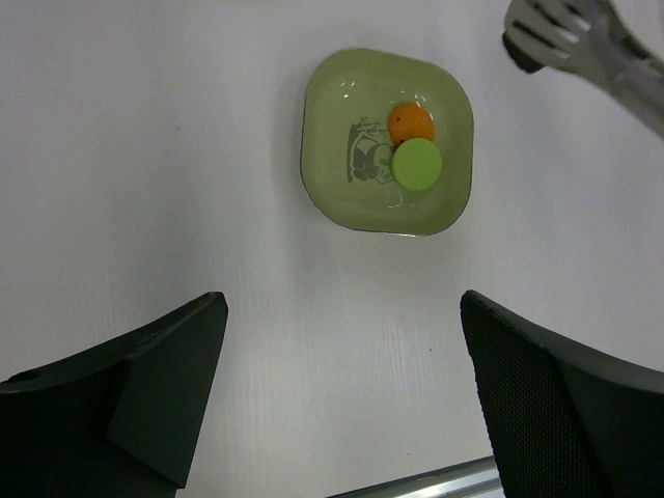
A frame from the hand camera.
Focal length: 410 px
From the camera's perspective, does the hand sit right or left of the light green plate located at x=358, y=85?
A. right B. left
B. left
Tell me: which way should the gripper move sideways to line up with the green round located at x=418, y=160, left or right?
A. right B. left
A. right
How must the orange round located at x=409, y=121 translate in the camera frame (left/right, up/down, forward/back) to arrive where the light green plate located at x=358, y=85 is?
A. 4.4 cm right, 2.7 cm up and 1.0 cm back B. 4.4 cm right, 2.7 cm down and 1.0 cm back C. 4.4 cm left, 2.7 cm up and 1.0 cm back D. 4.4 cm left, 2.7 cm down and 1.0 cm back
C. 4.4 cm left, 2.7 cm up and 1.0 cm back
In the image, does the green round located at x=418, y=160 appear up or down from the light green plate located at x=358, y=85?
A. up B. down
B. down
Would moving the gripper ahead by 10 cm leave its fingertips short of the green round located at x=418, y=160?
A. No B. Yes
B. Yes
